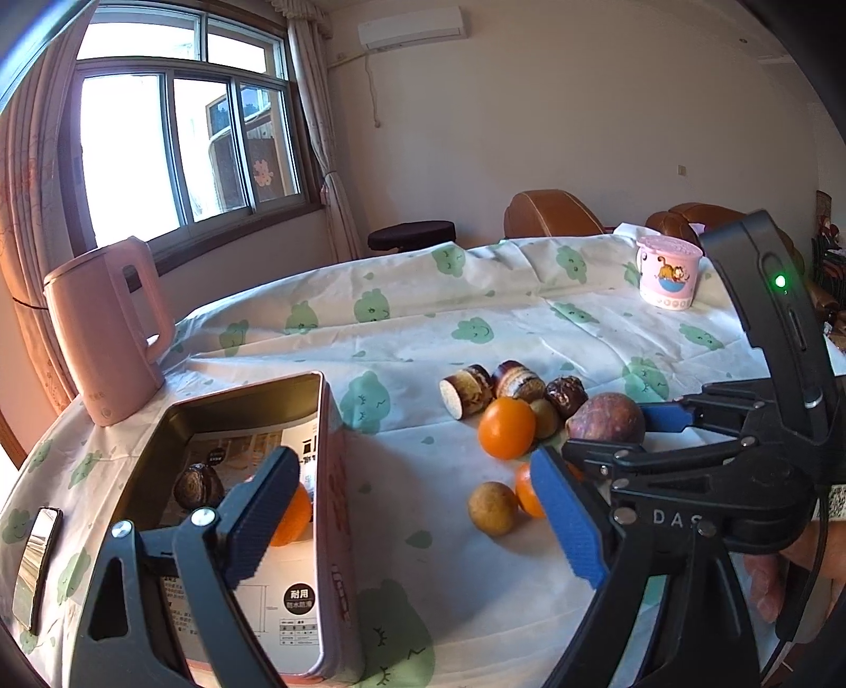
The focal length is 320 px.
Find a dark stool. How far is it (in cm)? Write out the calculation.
Position in the image: (410, 235)
Edges: (367, 244), (455, 228)
Span in the image = √((455 - 367)² + (244 - 228)²) = 89 px
Real span ≈ 57.6 cm
Distance from the camera = focal length · real span / span in the image = 320 · 57.6 / 89 = 207.1 cm
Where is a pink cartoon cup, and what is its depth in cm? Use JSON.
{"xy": [668, 261], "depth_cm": 30.0}
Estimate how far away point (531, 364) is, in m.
0.275
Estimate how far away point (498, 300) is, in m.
0.390
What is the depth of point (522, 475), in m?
0.153
